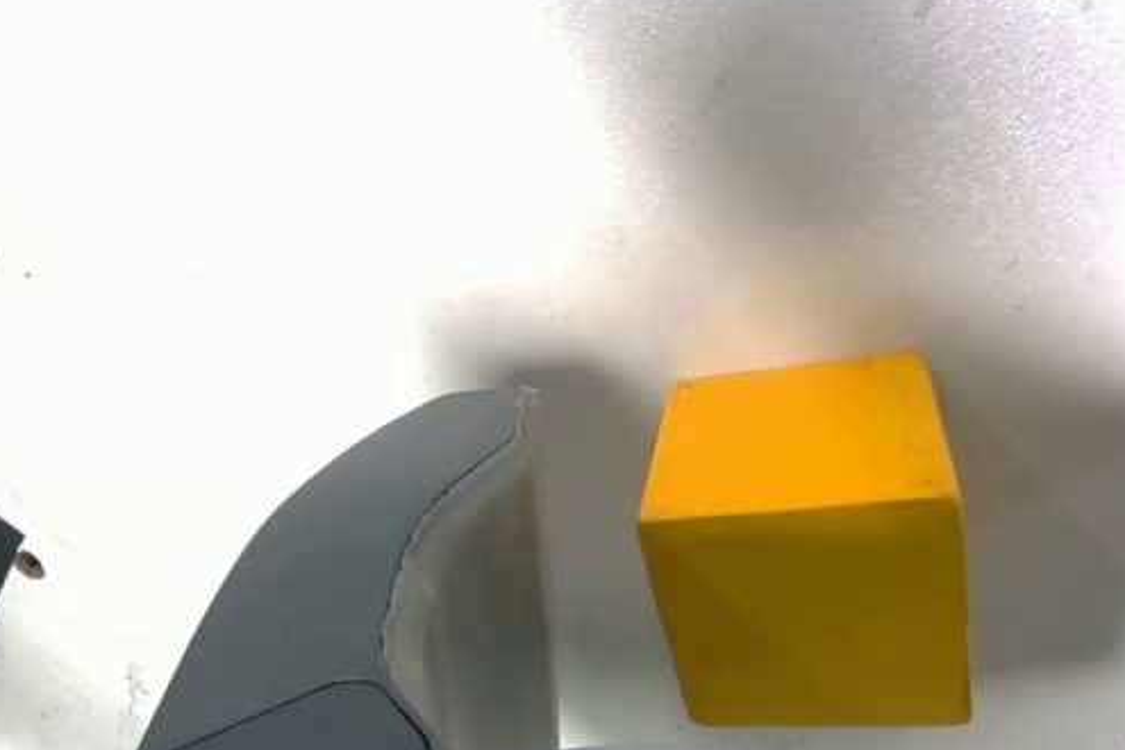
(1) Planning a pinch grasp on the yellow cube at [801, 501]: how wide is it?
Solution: 4.0 centimeters.
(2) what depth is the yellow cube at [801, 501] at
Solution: 11.3 centimeters.
